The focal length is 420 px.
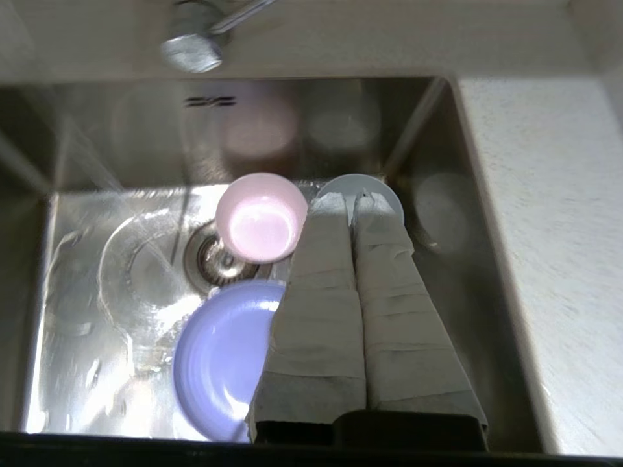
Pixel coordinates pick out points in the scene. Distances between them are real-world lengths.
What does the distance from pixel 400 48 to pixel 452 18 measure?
0.081 m

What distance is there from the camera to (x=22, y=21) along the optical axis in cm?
40.7

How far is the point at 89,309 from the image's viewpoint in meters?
0.531

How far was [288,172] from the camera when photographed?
0.580 m

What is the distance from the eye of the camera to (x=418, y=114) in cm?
49.6

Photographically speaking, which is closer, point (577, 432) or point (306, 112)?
point (577, 432)

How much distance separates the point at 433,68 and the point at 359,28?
0.301 ft

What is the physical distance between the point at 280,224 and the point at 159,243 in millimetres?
166

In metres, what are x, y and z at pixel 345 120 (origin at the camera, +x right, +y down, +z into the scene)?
(0.040, -0.133, 0.494)

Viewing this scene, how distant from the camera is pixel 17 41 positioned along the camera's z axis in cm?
39.8

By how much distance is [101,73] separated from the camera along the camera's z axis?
395 millimetres

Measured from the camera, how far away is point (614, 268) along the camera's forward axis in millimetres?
377

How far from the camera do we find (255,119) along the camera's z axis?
474mm

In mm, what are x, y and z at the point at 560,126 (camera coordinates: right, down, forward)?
(258, -111, 432)

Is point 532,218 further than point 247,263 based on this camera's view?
No

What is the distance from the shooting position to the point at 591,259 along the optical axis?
1.241 feet

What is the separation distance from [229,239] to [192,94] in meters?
0.199

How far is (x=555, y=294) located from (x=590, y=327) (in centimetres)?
3.8

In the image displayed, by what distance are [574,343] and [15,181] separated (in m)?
0.617

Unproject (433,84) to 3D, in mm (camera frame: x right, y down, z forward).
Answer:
(133, -162, 455)
